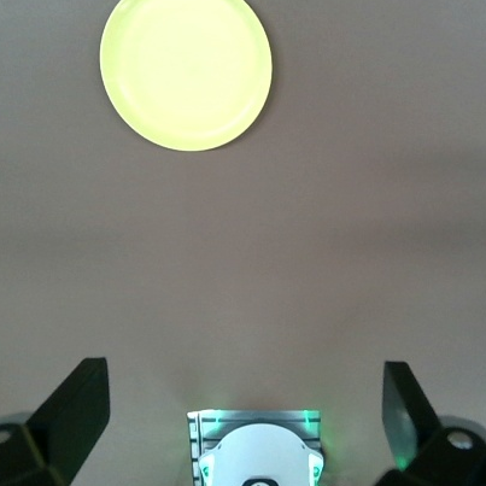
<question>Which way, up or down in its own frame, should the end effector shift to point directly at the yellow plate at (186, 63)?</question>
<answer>Up</answer>
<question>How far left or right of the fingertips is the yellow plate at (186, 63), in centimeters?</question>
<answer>Left: 9.1 centimeters</answer>
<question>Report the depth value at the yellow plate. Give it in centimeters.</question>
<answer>About 51.3 centimeters</answer>
